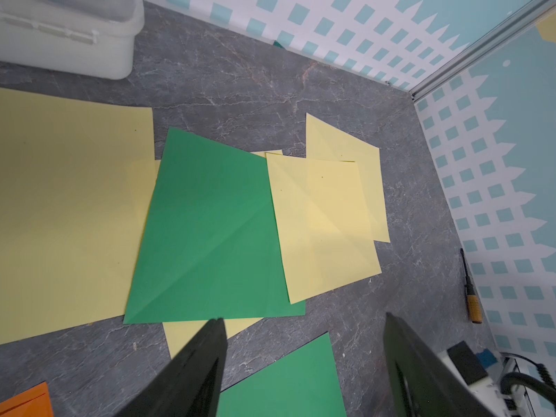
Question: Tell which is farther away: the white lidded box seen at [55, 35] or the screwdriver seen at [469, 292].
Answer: the screwdriver

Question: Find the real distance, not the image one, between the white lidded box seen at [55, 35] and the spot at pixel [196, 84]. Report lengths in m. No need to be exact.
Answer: 0.13 metres

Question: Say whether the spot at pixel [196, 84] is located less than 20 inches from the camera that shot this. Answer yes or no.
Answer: yes

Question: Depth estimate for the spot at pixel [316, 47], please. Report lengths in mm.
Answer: 463 millimetres

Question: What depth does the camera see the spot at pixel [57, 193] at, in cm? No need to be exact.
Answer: 22 centimetres

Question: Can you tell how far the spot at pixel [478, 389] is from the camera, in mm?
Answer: 237 millimetres

